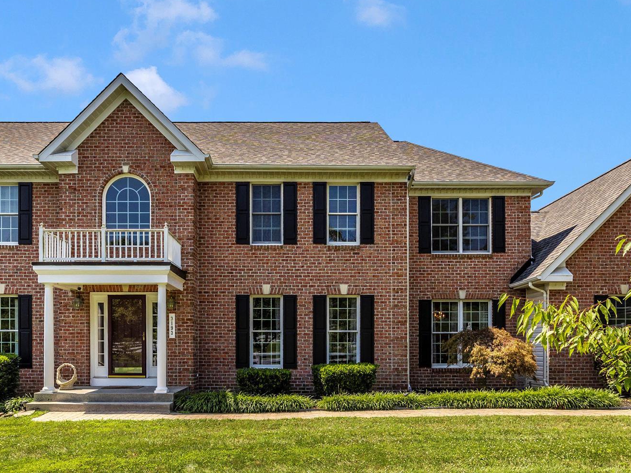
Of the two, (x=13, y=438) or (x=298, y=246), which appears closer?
(x=13, y=438)

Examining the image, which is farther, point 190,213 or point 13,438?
point 190,213

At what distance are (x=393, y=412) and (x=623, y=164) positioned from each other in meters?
11.1

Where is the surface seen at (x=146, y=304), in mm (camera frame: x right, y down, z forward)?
(-4484, 1817, 15107)

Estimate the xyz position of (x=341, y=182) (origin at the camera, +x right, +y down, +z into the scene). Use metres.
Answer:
(0.70, -1.45, 16.00)

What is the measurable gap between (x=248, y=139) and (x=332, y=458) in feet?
37.8

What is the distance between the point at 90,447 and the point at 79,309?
21.5 feet

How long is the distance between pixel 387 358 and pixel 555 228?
23.9ft

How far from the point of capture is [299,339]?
15658mm

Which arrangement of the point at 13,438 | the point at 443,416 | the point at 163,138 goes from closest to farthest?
the point at 13,438 < the point at 443,416 < the point at 163,138

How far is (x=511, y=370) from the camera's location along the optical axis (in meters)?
14.2

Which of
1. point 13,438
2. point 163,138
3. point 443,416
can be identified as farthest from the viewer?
point 163,138

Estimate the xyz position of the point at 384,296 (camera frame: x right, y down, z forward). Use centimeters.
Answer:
(185, 165, 1587)

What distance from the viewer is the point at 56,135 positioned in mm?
16849

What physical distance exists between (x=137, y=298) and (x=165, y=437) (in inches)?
243

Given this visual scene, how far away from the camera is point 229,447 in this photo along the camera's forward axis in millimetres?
8934

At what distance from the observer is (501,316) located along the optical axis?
16610 millimetres

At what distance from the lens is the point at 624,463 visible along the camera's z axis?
8.28 meters

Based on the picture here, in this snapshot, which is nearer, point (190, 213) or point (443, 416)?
point (443, 416)

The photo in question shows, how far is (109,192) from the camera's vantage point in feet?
49.4

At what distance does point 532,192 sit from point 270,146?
300 inches

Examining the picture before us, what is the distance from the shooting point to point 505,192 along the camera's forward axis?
16.9 meters

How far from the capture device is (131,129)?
14999mm
